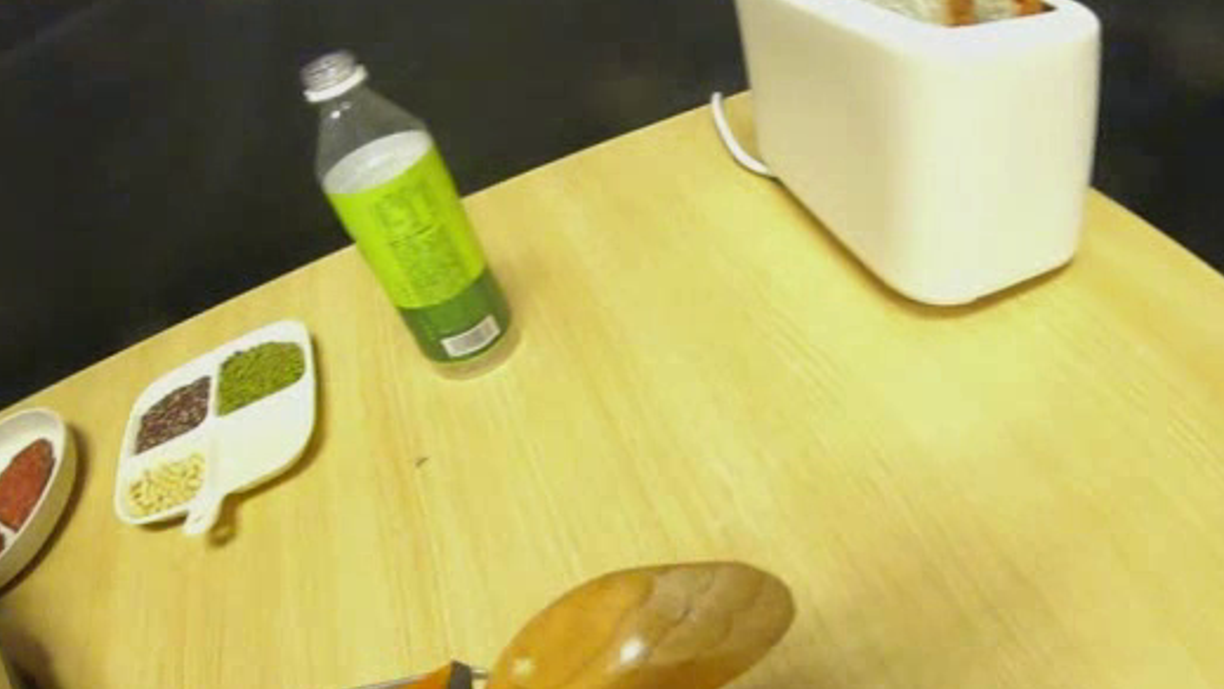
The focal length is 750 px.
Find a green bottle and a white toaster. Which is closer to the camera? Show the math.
Green bottle: at (413, 227), depth ≈ 38.9 cm
White toaster: at (920, 119), depth ≈ 27.6 cm
Compare the depths: 27.6 < 38.9
Closer to the camera: white toaster
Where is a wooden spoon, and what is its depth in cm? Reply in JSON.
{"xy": [637, 657], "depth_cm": 10.8}
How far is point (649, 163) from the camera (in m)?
0.587
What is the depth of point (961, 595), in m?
0.246
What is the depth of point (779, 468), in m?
0.330
